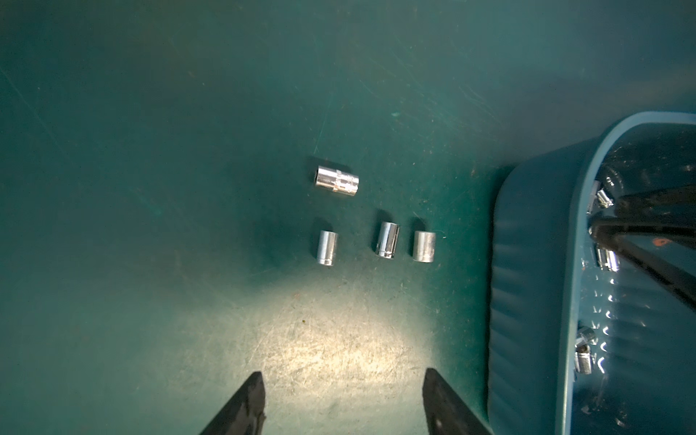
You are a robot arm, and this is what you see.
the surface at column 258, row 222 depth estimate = 137 millimeters
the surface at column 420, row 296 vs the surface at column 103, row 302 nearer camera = The surface at column 103, row 302
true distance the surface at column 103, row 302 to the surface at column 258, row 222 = 83 millimeters
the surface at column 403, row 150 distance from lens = 157 millimeters
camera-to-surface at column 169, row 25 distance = 118 millimeters
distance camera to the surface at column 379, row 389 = 170 millimeters
